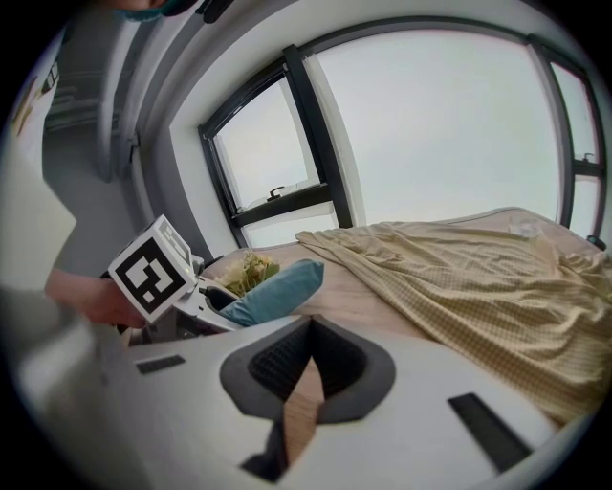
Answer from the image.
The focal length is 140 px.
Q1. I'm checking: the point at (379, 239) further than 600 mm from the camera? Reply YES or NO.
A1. NO

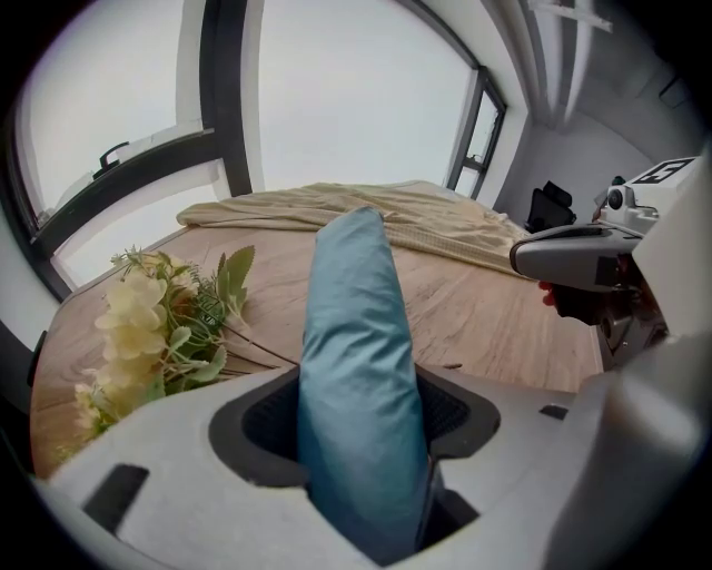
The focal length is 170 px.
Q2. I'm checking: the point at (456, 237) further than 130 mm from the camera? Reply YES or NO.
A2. YES

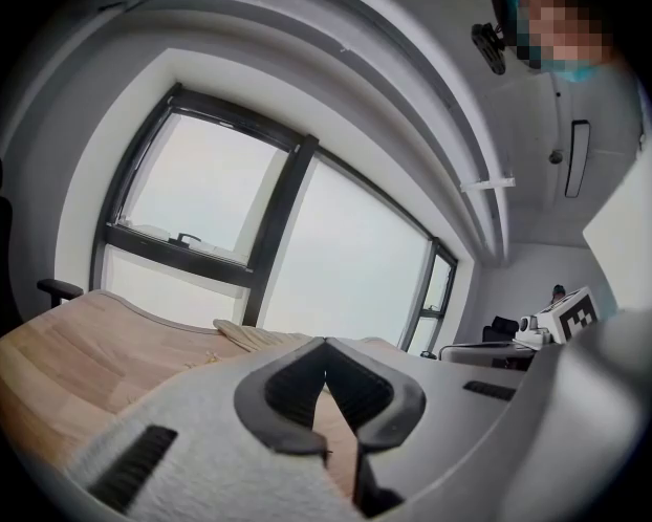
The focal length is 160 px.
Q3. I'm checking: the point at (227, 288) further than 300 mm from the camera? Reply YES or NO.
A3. YES

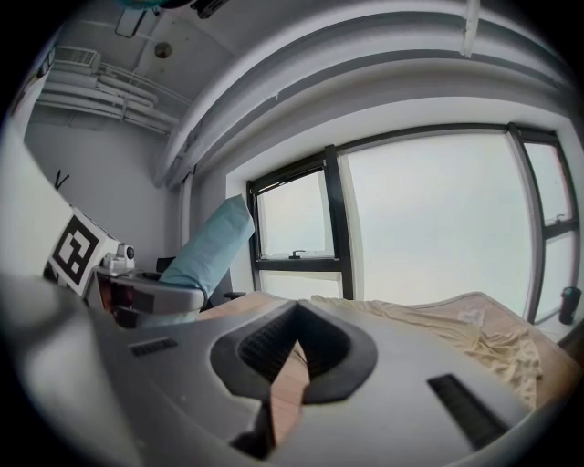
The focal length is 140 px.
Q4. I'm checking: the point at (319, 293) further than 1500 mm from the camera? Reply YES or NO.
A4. NO

